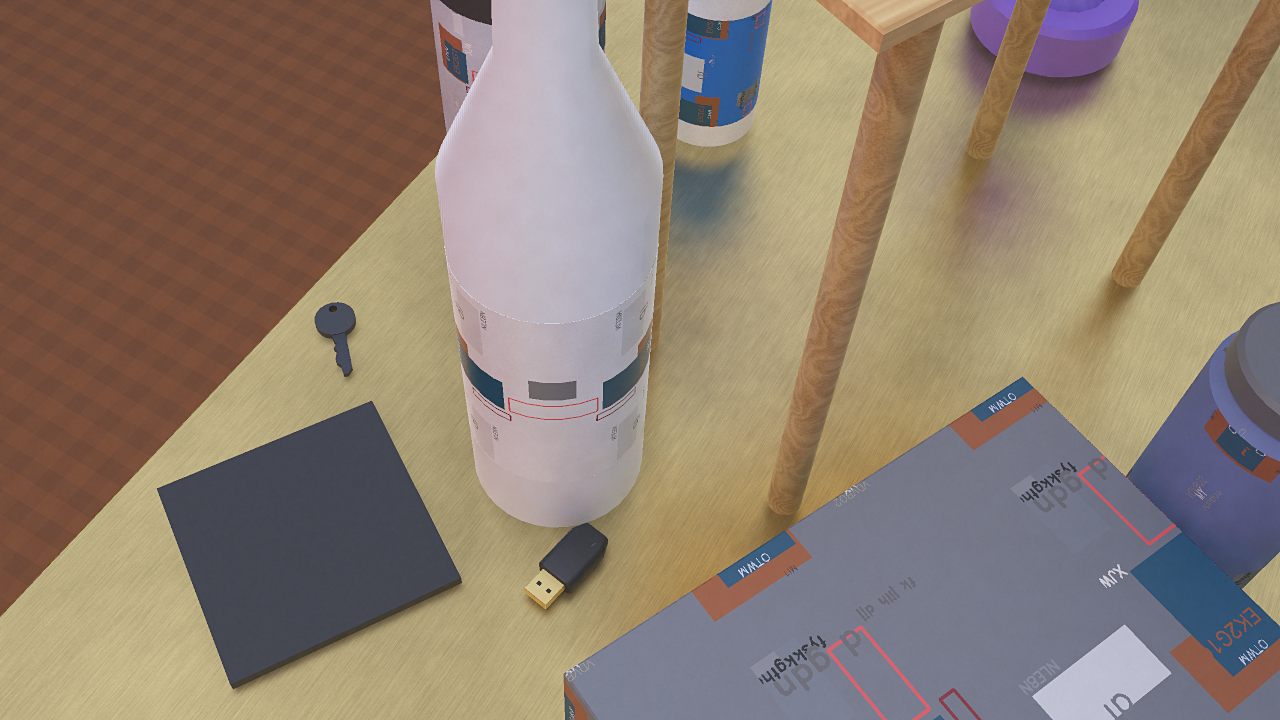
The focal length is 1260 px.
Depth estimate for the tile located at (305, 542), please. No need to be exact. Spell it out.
Fifty-four centimetres
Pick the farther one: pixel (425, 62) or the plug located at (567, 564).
Pixel (425, 62)
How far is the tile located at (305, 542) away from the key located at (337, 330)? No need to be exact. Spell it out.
Eleven centimetres
